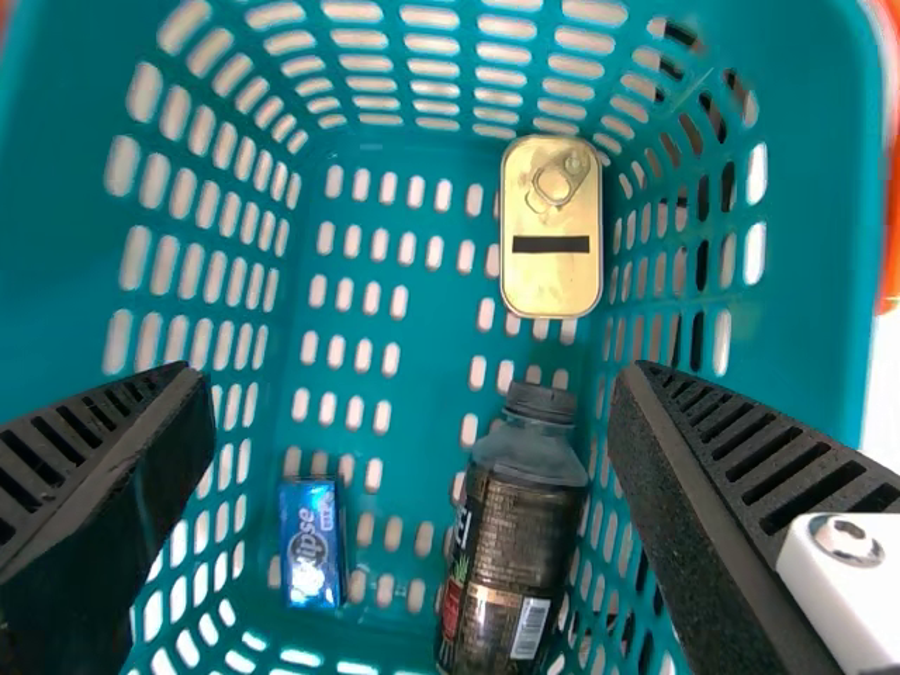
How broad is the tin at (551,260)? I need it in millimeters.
From the image, the width of the tin at (551,260) is estimated at 57 millimeters.
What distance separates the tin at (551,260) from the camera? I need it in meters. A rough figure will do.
The range from the camera to the tin at (551,260) is 0.30 meters.
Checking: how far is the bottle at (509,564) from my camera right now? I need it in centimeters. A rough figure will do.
Seen from the camera, the bottle at (509,564) lies at a depth of 28 centimeters.
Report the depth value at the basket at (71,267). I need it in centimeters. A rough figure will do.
From the viewpoint of this photo, the basket at (71,267) is 18 centimeters away.
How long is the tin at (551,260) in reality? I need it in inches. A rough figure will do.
The maximum extent of the tin at (551,260) is roughly 4 inches.
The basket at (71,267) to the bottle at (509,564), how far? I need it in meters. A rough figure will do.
The distance from the basket at (71,267) to the bottle at (509,564) is 0.23 meters.
